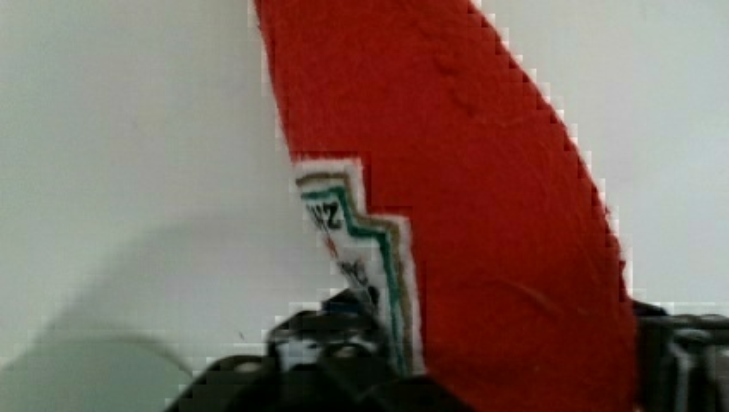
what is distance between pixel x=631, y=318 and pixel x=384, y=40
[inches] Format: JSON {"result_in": 4.0}
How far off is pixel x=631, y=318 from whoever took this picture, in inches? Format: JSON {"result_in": 5.5}
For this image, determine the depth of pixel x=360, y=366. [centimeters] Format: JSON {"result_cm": 10.2}
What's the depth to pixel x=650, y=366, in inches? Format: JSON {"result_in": 5.2}
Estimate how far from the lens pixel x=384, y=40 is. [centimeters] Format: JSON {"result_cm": 15.2}
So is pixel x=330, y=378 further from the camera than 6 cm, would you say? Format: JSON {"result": true}
